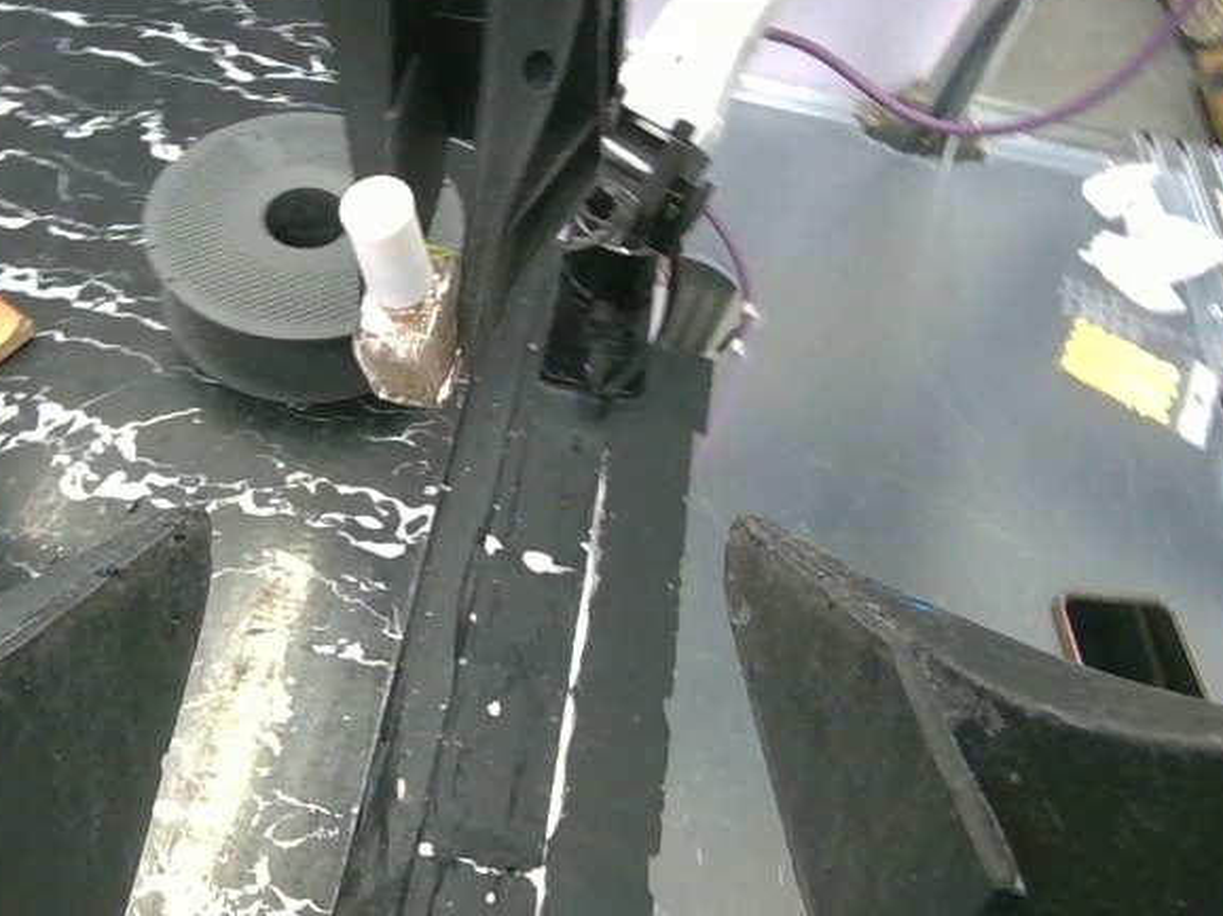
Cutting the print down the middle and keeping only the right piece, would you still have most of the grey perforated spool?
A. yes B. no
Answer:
B
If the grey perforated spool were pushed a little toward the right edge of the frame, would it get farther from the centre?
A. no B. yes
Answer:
A
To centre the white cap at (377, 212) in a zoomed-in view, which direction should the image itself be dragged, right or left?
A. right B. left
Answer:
A
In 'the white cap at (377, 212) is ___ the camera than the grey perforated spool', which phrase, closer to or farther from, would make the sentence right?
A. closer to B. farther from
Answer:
A
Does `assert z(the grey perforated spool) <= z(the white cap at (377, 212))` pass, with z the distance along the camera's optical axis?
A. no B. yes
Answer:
A
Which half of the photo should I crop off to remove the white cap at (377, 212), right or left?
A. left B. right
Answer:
A
